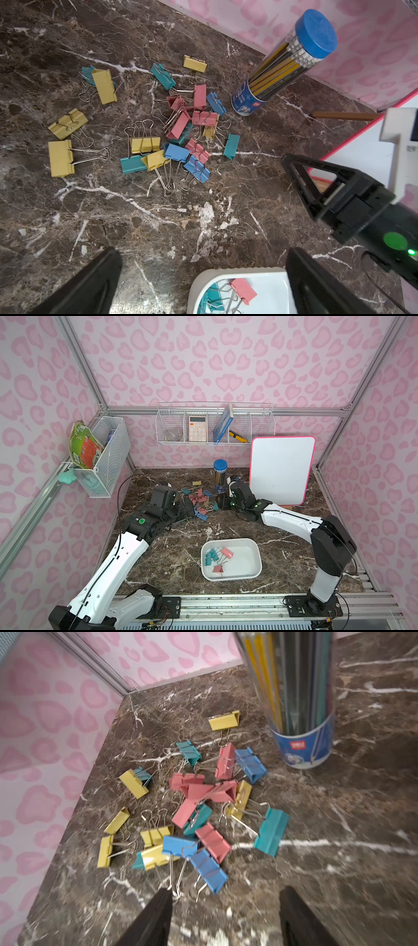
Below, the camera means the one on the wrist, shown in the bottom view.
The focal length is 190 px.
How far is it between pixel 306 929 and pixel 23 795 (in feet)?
2.059

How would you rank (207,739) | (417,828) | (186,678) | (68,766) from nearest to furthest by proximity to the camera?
(417,828) < (207,739) < (186,678) < (68,766)

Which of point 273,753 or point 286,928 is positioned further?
point 273,753

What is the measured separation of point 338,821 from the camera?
201 millimetres

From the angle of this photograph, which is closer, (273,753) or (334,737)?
(334,737)

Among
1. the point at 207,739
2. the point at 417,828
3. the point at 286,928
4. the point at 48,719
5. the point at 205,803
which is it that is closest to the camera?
the point at 286,928

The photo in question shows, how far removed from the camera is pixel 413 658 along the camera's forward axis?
0.213 m

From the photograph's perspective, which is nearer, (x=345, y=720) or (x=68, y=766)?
(x=345, y=720)

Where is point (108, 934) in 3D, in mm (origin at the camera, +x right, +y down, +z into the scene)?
(-160, 218, 319)

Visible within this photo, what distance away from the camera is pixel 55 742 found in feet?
1.700

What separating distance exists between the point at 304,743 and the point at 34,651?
0.623m

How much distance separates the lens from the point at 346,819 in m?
0.197

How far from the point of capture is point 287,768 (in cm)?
25.3

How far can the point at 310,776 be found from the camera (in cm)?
23.2

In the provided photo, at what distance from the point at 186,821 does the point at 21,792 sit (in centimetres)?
44.8

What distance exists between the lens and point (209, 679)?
40.7 cm

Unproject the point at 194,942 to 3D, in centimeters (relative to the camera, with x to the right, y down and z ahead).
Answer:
(-1.7, 18.0, 24.2)

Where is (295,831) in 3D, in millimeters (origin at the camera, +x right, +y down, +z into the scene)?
(104, 47, 221)

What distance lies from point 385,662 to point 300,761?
16.8 centimetres

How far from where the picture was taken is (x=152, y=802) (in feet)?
1.218

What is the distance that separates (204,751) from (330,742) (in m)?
0.200

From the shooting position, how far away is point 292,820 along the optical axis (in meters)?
0.227

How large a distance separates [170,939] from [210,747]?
0.902 feet
